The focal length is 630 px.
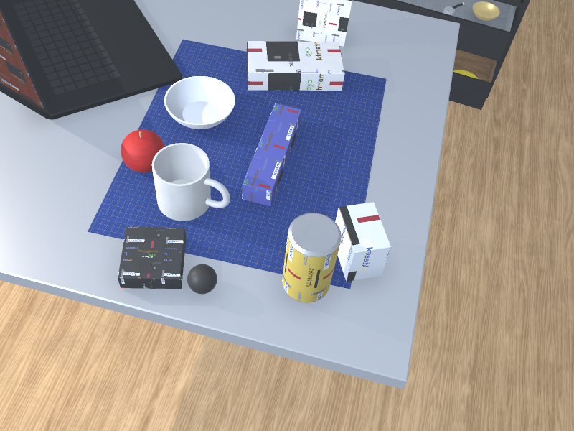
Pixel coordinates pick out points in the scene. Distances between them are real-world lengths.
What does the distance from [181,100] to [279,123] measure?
0.583 feet

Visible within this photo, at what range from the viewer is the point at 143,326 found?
1632mm

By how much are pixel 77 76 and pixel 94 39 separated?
0.098 meters

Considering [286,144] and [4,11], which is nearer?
[286,144]

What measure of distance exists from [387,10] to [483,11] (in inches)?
38.76

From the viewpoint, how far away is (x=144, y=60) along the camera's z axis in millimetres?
1102

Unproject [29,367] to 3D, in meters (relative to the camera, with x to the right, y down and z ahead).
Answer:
(-0.632, 0.372, 1.547)

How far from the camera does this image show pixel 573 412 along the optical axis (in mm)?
1576

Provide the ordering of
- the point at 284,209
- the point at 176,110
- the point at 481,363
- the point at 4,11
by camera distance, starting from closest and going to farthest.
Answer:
1. the point at 284,209
2. the point at 176,110
3. the point at 4,11
4. the point at 481,363

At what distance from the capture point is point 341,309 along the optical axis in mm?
853

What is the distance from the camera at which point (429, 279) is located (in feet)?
5.837

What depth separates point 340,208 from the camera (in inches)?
33.83

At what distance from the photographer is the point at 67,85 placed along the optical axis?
1051 millimetres

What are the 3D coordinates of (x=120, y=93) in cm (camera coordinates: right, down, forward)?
(-27.8, -20.4, 105.1)

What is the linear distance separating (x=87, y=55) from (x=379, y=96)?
51.4 cm

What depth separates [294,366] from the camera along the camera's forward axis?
159.6 centimetres

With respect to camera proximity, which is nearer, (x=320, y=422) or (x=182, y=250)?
(x=182, y=250)

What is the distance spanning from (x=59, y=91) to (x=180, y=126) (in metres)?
0.209

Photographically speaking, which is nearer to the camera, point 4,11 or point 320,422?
point 4,11

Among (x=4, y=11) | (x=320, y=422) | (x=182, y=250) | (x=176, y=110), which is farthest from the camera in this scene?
(x=320, y=422)

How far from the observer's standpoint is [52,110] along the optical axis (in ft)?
3.335

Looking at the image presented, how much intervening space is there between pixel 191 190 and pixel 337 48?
421 millimetres

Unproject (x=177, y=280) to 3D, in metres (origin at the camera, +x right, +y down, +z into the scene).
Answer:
(-0.145, 0.086, 0.834)
